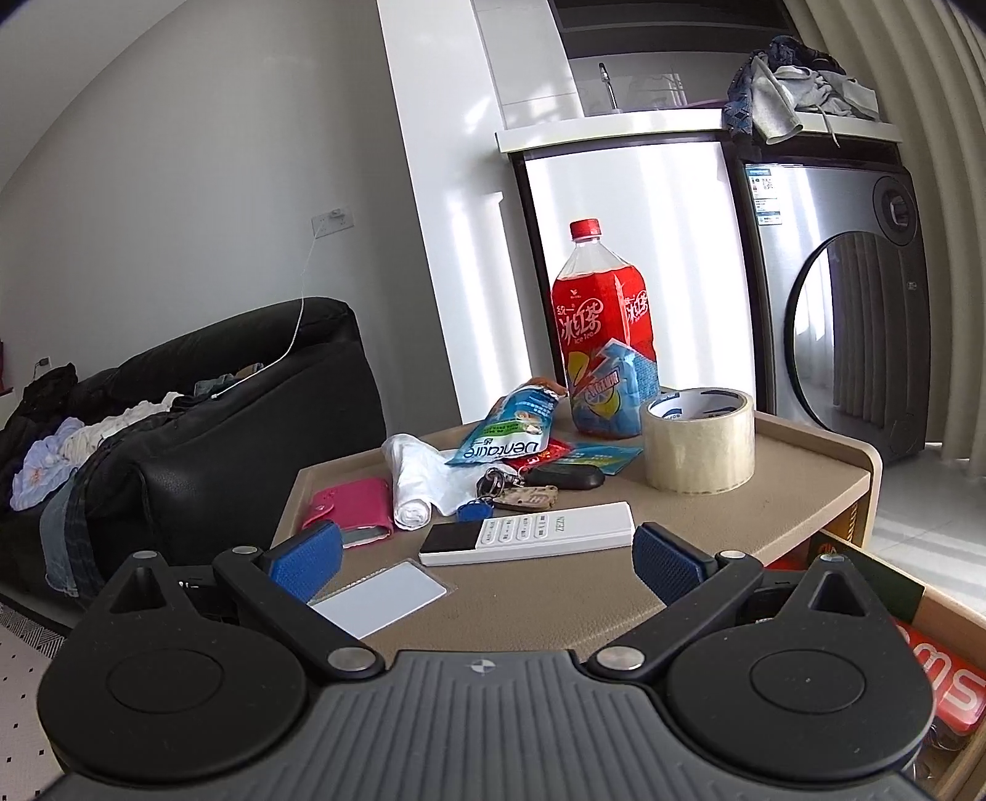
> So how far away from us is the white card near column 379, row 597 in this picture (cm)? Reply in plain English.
In camera coordinates, the white card near column 379, row 597 has a depth of 26.0 centimetres.
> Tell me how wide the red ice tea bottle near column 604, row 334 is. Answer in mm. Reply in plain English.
The real-world width of the red ice tea bottle near column 604, row 334 is close to 94 millimetres.
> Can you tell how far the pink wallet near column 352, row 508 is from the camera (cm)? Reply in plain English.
The distance from the camera to the pink wallet near column 352, row 508 is 36.3 centimetres.
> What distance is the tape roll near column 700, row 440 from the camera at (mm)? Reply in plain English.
The tape roll near column 700, row 440 appears at a camera distance of 290 millimetres.
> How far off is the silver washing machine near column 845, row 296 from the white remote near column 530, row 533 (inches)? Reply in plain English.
The vector from the white remote near column 530, row 533 to the silver washing machine near column 845, row 296 has a length of 40.5 inches.
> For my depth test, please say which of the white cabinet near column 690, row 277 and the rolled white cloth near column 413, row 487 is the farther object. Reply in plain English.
Of the white cabinet near column 690, row 277 and the rolled white cloth near column 413, row 487, the one farther from the camera is the white cabinet.
